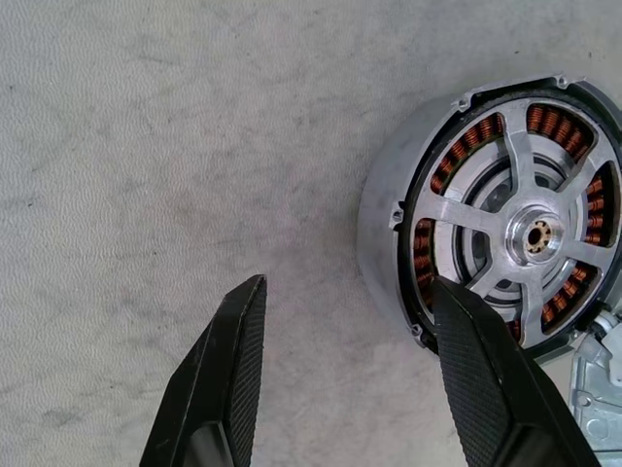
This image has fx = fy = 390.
* **the point at 425,325 range from camera:** 0.124 m.
* **deeper of the point at 535,354 and the point at 217,328:** The point at 535,354.
* **Distance (the point at 580,148, the point at 535,354):** 0.075 m.
* **measured depth of the point at 400,52:** 0.134 m.
* **Euclidean the point at 217,328–the point at 331,401:** 0.091 m.
